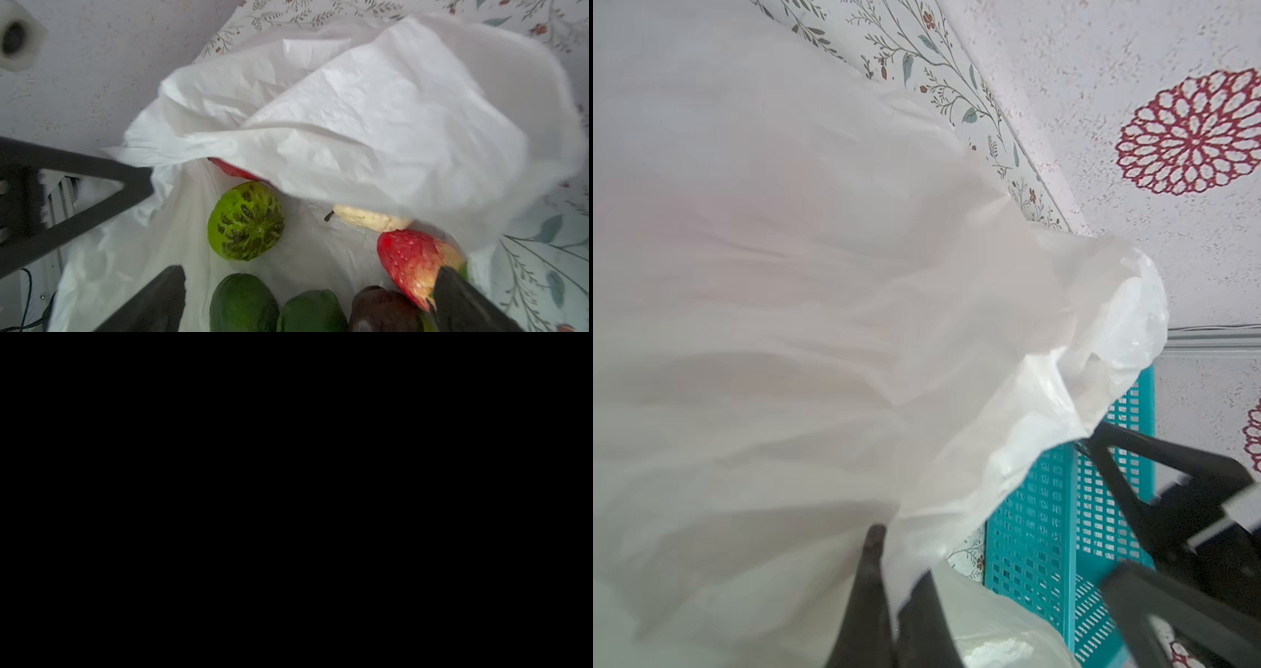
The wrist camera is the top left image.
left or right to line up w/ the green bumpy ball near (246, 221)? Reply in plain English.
Pretty sure it's left.
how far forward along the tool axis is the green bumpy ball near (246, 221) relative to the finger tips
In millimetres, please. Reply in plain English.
121 millimeters or so.
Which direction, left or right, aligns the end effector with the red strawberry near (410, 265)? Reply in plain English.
Confirmed: right.
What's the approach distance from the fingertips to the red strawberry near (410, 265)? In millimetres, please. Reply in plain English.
About 70 millimeters, forward only.
